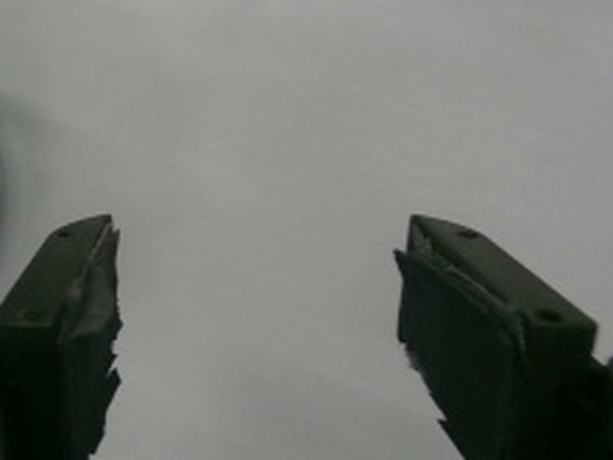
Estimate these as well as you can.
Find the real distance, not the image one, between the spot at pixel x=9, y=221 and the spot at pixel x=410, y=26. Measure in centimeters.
roughly 15.0 cm
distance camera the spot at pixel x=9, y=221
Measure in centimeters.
Roughly 18.9 cm.
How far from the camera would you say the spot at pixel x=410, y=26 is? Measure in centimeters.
That's 21.2 cm.
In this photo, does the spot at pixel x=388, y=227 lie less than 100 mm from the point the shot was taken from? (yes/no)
No
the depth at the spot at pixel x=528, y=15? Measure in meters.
About 0.211 m from the camera.
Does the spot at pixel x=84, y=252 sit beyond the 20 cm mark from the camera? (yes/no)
No
